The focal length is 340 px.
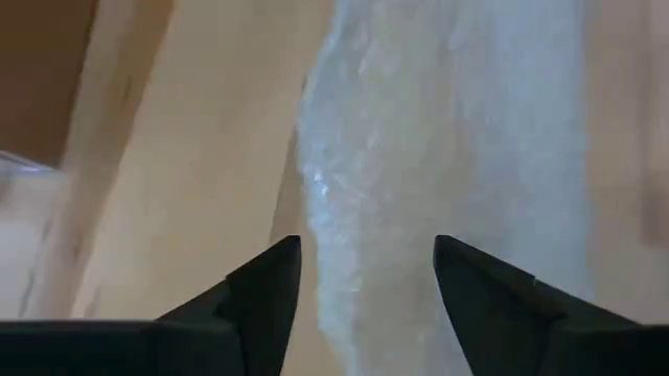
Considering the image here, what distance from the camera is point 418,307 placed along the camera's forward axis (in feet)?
0.603

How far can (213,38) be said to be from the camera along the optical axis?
21.6 centimetres

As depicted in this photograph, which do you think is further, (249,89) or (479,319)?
(249,89)

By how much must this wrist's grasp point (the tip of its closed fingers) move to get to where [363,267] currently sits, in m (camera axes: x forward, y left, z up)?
(0.078, -0.004, -0.023)

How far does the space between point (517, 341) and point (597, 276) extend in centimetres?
17.1

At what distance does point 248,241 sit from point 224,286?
0.122m

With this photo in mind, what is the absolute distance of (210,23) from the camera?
21.8 cm

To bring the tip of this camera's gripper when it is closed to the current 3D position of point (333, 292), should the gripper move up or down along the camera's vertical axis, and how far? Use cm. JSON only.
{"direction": "down", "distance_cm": 3.6}

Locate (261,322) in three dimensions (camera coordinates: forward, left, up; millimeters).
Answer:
(68, 15, -27)

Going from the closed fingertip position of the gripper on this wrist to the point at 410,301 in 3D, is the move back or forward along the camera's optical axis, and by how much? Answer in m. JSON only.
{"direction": "forward", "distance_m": 0.075}

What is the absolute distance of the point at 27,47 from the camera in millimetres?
171

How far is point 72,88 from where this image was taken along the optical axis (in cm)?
19.9

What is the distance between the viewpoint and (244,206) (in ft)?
0.632

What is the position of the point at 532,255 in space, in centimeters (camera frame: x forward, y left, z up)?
(19.2, -11.2, -3.7)

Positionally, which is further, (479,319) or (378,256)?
(378,256)

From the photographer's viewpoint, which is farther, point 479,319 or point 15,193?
point 15,193

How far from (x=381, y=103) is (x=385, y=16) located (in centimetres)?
6.4

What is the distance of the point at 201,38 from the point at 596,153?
0.260m

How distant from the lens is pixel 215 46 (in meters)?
0.215

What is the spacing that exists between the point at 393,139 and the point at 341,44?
0.237ft

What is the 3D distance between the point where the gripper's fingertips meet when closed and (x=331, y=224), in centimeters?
8.4

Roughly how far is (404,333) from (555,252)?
0.328ft

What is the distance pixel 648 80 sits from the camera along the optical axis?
0.222 meters

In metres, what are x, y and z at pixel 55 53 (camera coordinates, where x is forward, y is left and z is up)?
(0.187, 0.157, 0.077)

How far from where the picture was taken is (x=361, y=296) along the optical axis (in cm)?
18.4
